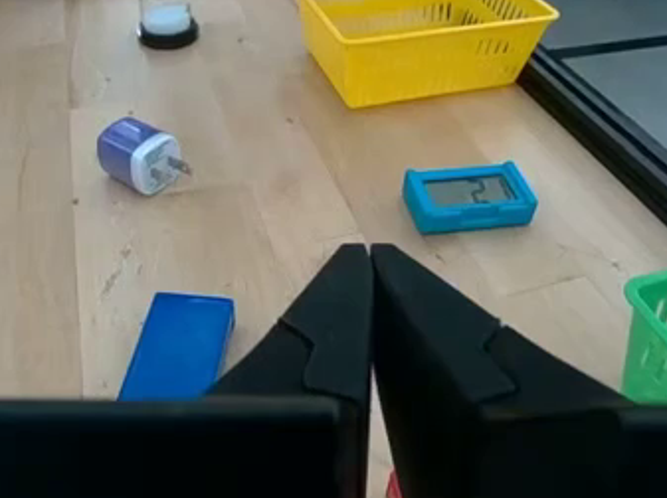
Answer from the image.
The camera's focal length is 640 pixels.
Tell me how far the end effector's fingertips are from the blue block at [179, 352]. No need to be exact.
0.17 meters
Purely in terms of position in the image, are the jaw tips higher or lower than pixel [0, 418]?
higher
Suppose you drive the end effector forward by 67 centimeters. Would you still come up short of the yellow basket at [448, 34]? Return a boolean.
false
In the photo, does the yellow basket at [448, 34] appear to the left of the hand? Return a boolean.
false
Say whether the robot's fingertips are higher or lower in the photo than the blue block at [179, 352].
higher
